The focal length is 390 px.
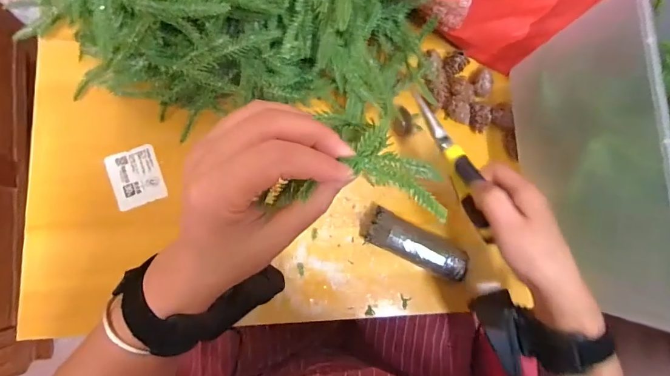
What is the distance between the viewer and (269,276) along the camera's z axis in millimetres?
289

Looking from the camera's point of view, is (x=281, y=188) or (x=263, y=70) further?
(x=263, y=70)

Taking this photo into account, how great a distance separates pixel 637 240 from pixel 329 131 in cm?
32.8

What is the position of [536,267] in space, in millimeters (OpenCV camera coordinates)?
(154, 61, 298)

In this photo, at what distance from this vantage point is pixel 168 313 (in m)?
0.22

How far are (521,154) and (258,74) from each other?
0.28m

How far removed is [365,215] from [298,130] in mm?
244

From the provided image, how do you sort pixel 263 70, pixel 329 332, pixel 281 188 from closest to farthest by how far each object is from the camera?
pixel 281 188 → pixel 263 70 → pixel 329 332

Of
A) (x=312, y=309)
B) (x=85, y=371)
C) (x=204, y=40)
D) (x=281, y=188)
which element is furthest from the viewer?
(x=312, y=309)

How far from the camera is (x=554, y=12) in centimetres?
37.7

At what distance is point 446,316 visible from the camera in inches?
17.49

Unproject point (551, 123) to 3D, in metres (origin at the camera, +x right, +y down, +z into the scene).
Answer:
(0.220, -0.066, 0.395)

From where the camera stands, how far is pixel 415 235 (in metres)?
0.40

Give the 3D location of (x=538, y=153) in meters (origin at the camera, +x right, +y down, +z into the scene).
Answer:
(0.213, -0.036, 0.408)

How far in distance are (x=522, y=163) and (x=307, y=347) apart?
31.5 cm

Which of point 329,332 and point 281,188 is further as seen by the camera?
point 329,332

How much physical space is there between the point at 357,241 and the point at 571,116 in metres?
0.24

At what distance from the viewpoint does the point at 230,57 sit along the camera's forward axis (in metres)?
0.33

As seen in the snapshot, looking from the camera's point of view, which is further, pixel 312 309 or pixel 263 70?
pixel 312 309

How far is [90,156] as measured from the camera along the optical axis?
40.0 centimetres

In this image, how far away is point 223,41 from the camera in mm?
320

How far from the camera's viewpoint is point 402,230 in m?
0.40

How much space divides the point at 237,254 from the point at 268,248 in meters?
0.02
